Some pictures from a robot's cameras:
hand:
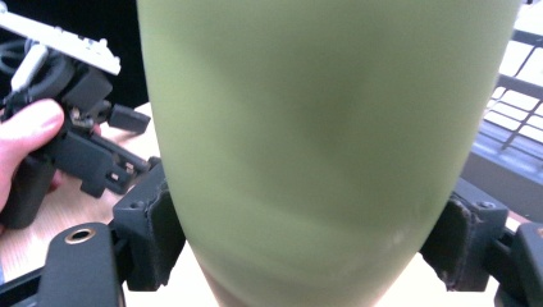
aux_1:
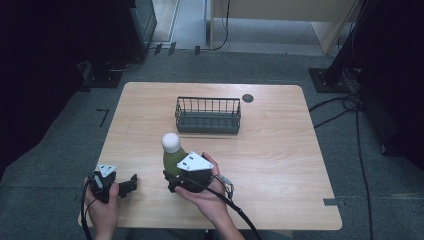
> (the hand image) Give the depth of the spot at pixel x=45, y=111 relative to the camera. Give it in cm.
about 17.9 cm
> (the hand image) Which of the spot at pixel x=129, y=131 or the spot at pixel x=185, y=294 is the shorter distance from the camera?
the spot at pixel x=185, y=294
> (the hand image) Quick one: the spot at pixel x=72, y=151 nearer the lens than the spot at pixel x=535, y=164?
yes
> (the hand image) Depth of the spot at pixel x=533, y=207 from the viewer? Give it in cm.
about 22.3 cm
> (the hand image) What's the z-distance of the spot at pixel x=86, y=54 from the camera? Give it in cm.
about 18.4 cm
